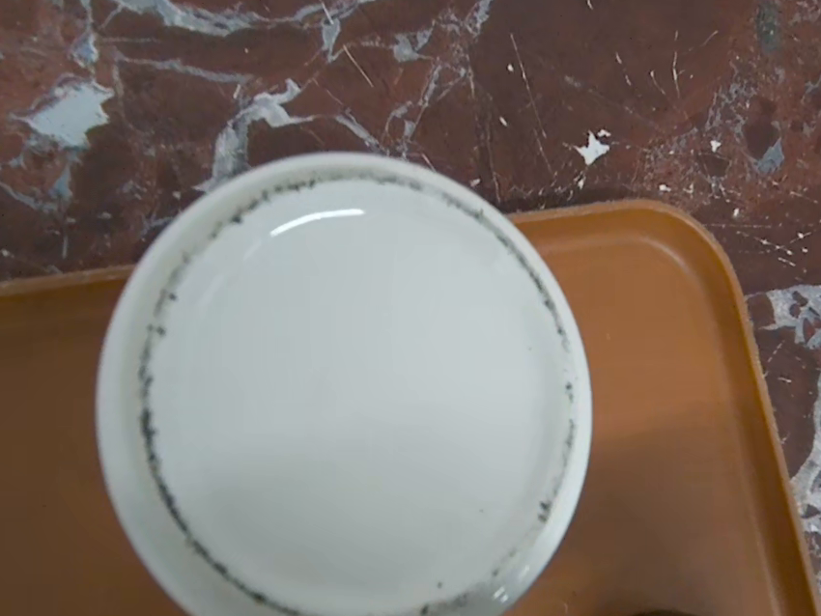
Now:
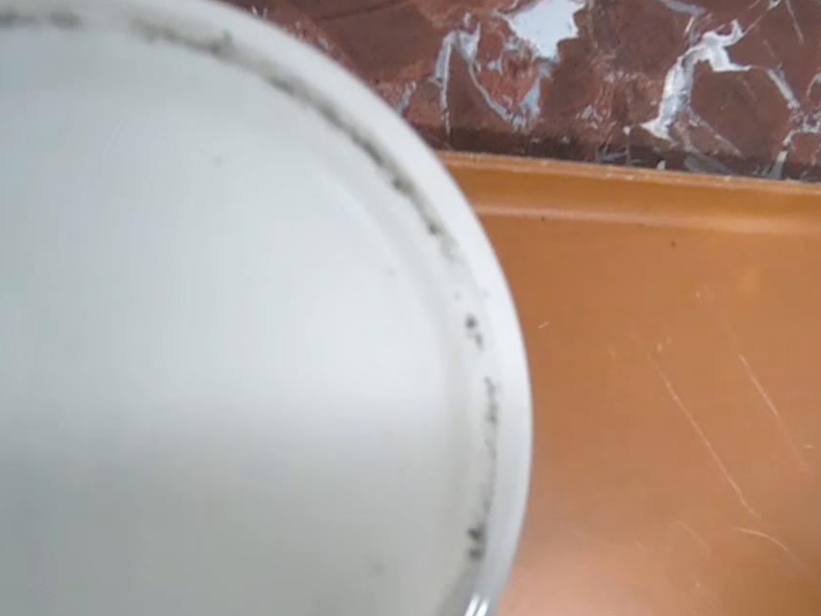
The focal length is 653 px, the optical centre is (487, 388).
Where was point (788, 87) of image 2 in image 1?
[362, 127]
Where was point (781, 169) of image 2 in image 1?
hidden
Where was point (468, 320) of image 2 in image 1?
moved
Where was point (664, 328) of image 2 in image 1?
hidden
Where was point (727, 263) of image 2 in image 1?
hidden
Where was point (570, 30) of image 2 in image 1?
[99, 118]
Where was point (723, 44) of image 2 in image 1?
[279, 102]
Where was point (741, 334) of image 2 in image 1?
hidden
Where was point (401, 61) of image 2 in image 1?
out of view
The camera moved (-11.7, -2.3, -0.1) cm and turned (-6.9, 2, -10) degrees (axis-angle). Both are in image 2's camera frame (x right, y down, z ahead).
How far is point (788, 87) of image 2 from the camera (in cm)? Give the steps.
Same point in image 1: (362, 127)
Lens distortion: small, but non-square pixels can throw off triangulation
Depth: about 19.0 cm
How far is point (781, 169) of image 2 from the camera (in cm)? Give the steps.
Same point in image 1: hidden, so can't triangulate
Depth: about 19.0 cm
